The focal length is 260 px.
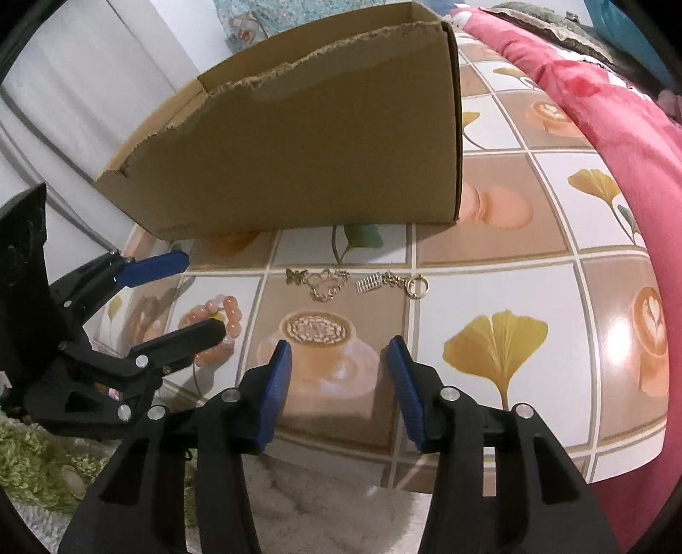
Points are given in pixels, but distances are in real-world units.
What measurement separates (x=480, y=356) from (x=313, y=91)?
0.446 ft

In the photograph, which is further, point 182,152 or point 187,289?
point 187,289

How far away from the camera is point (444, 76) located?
0.067 meters

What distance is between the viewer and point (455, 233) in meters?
0.142

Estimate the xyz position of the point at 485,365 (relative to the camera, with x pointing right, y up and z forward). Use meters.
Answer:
(0.068, -0.039, 0.104)

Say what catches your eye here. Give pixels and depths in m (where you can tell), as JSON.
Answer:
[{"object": "gold chain", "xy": [370, 283]}, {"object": "tiled table", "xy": [511, 290], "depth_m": 0.113}]

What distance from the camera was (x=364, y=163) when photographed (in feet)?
0.384

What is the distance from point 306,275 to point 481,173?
0.141 m

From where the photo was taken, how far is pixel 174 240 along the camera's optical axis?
9.37 inches

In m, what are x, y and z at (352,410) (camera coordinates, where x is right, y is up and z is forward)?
(0.007, -0.064, 0.119)

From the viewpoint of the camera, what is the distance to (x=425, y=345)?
0.121m

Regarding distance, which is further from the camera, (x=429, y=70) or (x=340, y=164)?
(x=340, y=164)

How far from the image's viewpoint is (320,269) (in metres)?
0.162

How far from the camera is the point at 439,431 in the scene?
0.065 metres

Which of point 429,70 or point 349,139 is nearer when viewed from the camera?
point 429,70

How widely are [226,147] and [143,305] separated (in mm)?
202

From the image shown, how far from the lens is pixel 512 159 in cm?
14.7

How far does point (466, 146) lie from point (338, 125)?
0.129 m
